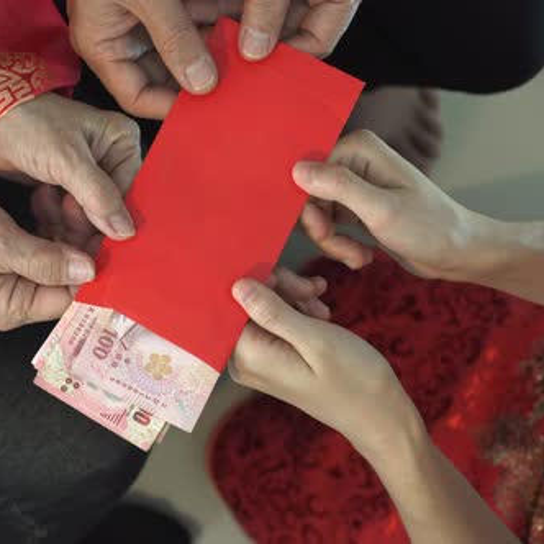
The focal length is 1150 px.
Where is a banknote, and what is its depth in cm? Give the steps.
Pixel: (145, 369)
Opposite edges: (87, 340), (205, 402)
Size in pixels = √((205 - 87)² + (402 - 340)²) = 133 px
True size ≈ 7.1 cm
Distance from the camera = focal length × true size / size in pixels = 1150 × 7.1 / 133 = 61.4 cm
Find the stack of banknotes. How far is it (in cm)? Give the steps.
Pixel: (123, 374)
Opposite edges: (46, 341), (202, 408)
Size in pixels = √((202 - 46)² + (408 - 341)²) = 170 px
True size ≈ 9.1 cm
Distance from the camera = focal length × true size / size in pixels = 1150 × 9.1 / 170 = 61.6 cm
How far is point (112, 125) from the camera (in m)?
0.627
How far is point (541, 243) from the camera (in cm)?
68.5
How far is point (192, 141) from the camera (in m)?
0.600
